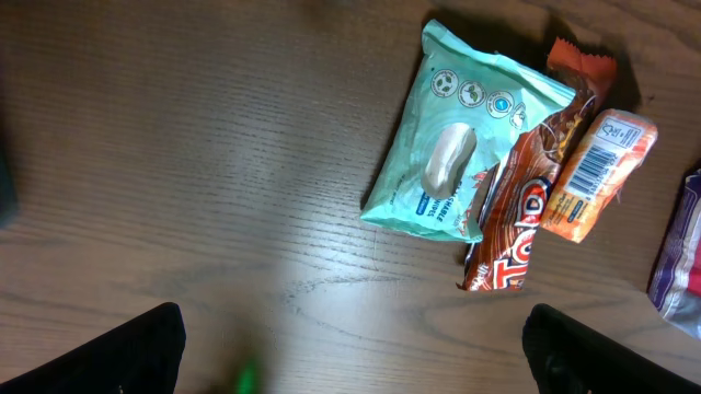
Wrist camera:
**How broad is the orange packet @ column 619, row 138 (centimetres)? Just the number.**
3.3

**What depth would a depth sensor at the camera report for the teal packet @ column 480, row 99 (centimetres)? Just the number.**
17.9

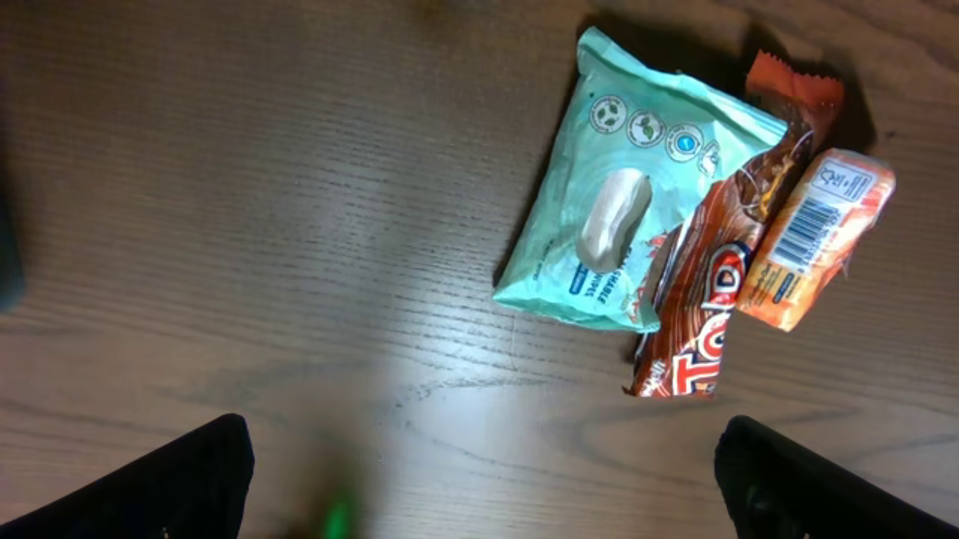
**What depth would a depth sensor at the camera report for the orange packet @ column 847, row 184 (centimetres)? Just the number.**
19.8

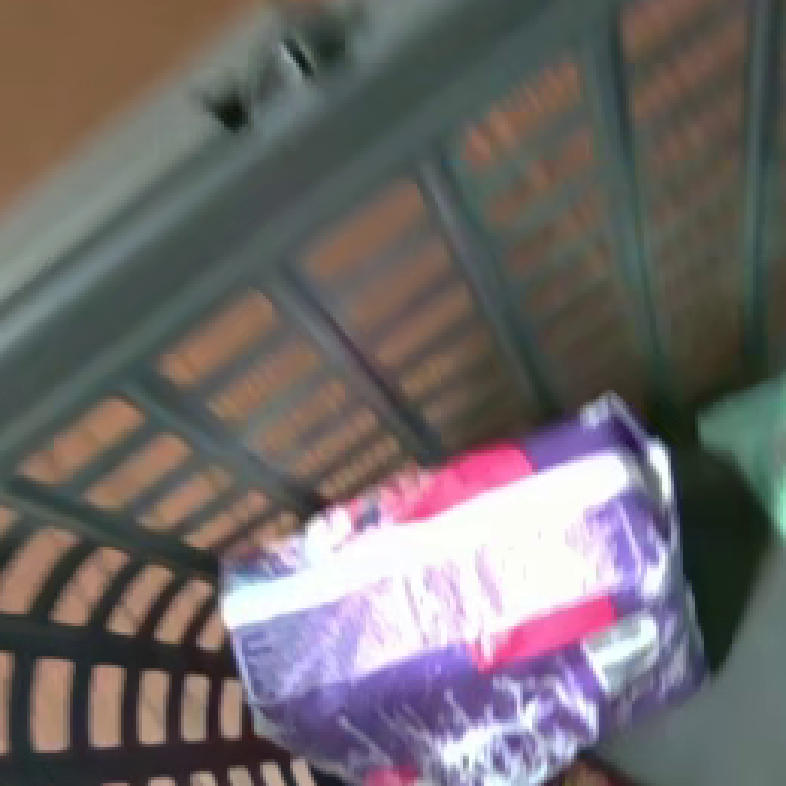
**What depth would a depth sensor at the camera report for the purple packet @ column 467, row 621 (centimetres)? Just the number.**
24.8

